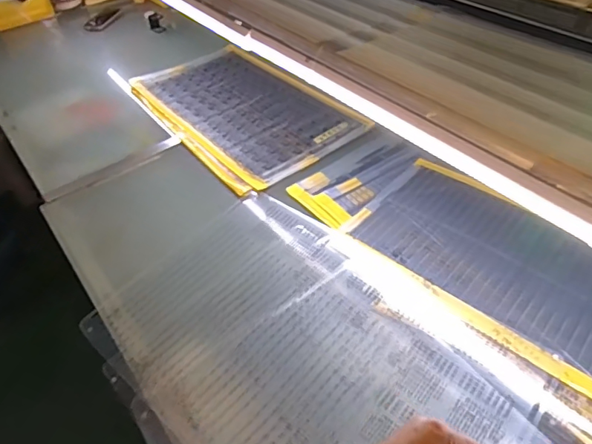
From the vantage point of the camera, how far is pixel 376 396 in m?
0.723

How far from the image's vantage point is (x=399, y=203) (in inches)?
39.05

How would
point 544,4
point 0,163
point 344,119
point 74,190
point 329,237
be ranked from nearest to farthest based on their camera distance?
point 544,4, point 329,237, point 74,190, point 344,119, point 0,163

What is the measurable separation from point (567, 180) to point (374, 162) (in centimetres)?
53.7

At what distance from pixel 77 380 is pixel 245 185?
109.9 centimetres

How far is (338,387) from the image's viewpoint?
735 mm

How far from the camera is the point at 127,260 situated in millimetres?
902

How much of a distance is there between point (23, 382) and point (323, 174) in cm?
128.4

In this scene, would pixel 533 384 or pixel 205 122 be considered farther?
pixel 205 122

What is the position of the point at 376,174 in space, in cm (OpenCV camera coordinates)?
(17.8, -10.7, 106.3)

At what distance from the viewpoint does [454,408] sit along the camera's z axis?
0.713m

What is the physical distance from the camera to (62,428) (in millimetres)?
1631

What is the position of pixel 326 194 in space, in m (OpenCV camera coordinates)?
(0.064, -0.060, 1.020)

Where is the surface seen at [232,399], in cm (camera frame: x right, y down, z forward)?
(-9.2, 25.5, 72.6)

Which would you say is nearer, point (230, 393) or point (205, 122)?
point (230, 393)

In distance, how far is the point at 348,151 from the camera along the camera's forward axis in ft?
3.696

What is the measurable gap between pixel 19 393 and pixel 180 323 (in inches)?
45.81

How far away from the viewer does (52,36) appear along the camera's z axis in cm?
175.7

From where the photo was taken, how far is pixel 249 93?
1.313 metres

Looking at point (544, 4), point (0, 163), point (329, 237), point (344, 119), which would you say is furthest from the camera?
point (0, 163)

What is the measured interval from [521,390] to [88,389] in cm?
144.3

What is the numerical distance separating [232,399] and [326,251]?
12.33 inches

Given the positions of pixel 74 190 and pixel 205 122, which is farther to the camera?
pixel 205 122
